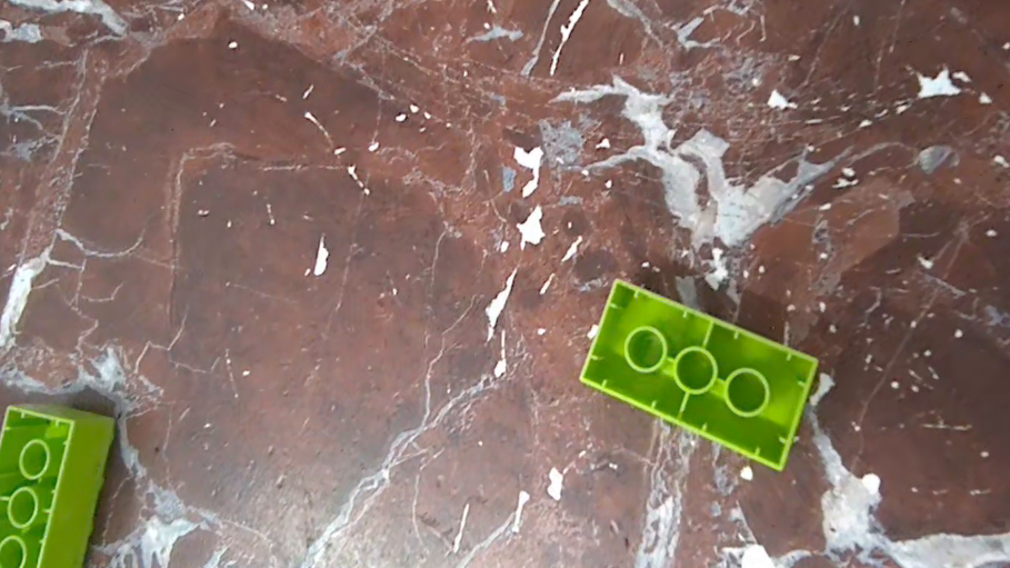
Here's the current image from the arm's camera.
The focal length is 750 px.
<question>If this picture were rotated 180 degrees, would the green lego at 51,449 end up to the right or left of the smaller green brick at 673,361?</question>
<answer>Right</answer>
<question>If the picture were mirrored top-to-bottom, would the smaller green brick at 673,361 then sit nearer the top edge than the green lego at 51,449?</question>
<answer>No</answer>
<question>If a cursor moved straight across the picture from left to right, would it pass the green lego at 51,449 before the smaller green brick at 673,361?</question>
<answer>Yes</answer>
